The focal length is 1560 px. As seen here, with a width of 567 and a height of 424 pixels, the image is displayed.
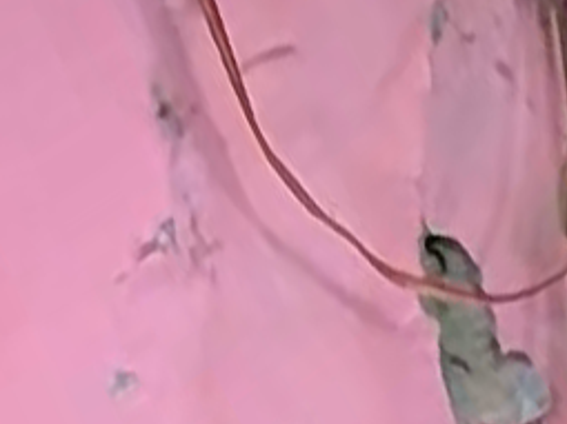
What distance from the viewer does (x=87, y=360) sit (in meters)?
0.74

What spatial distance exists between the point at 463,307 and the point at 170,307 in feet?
0.57

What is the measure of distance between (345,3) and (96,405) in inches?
8.78

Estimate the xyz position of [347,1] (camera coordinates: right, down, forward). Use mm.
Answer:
(30, -97, 726)

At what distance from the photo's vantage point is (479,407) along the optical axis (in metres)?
0.86

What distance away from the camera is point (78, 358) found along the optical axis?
74.0 centimetres

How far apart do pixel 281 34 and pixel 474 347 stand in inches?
9.09

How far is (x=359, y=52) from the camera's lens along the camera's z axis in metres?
0.74

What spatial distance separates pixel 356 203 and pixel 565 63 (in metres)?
0.12

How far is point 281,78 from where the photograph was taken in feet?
2.34

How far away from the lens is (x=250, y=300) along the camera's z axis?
30.18 inches

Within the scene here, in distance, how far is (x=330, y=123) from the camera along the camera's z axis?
74.5cm

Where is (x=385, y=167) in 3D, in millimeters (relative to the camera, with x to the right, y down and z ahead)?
(50, -22, 770)

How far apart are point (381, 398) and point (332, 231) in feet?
0.37

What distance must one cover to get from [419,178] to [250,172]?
0.326 ft

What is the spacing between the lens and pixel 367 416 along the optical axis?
32.58 inches

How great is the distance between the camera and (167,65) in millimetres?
705

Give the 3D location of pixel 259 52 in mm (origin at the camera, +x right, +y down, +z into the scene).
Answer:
(-11, -71, 705)
